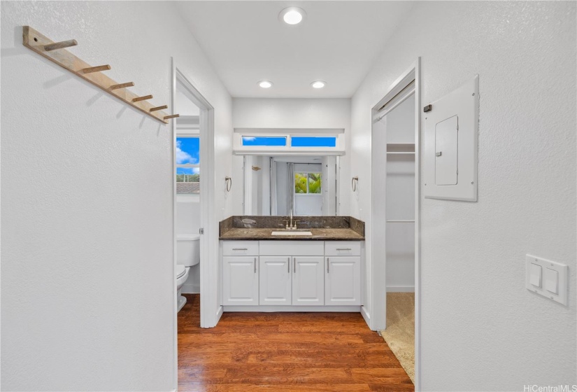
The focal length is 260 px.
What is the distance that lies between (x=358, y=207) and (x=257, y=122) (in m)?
1.62

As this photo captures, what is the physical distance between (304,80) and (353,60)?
60 cm

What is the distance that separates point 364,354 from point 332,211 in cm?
167

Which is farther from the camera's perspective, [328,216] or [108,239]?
[328,216]

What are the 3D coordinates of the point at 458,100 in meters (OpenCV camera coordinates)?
(0.76, -0.43, 1.17)

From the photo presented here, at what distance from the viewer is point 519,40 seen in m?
0.87

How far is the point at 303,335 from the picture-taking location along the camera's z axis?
2.41 meters

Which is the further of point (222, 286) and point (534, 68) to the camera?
point (222, 286)

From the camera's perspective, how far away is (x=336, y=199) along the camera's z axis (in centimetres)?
339

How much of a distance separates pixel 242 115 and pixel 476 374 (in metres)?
3.13

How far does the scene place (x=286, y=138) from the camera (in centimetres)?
336

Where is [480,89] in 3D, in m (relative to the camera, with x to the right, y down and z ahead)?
(0.77, -0.42, 1.05)

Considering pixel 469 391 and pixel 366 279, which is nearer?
pixel 469 391

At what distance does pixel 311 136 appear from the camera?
3.37 metres

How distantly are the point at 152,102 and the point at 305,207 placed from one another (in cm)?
234

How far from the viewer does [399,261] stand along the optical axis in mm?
3447

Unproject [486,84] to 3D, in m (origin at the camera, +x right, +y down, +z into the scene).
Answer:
(0.77, -0.43, 1.02)

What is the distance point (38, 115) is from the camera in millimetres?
744

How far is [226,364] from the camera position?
201cm

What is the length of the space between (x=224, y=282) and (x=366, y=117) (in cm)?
225

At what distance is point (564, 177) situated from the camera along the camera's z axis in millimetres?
726

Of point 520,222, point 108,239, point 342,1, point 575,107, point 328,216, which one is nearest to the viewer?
point 575,107

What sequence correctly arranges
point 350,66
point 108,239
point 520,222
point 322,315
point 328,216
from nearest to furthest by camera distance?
point 520,222 < point 108,239 < point 350,66 < point 322,315 < point 328,216
